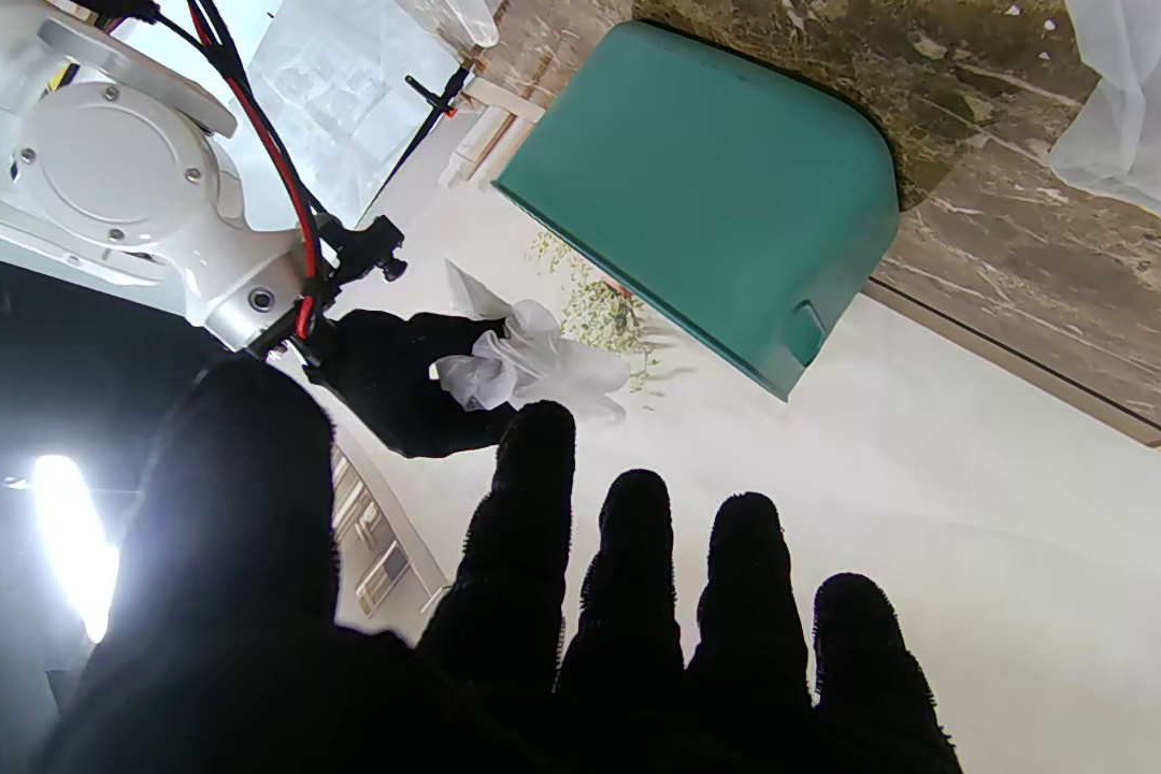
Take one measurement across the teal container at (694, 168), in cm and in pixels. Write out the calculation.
Actual size ≈ 14.2 cm
Edge pixels: (637, 294), (793, 79)
Size in the image = √((793 - 637)² + (294 - 79)²) = 266 px
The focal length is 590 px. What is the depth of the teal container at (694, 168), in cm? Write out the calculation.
Depth = focal length × actual size / size in the image = 590 × 14.2 / 266 = 31.5 cm
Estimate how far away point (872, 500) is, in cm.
58.2
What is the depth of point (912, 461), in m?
0.571
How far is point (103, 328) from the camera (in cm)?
309.6
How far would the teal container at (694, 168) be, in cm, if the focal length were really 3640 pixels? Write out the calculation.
Depth = focal length × actual size / size in the image = 3640 × 14.2 / 266 = 194.3 cm
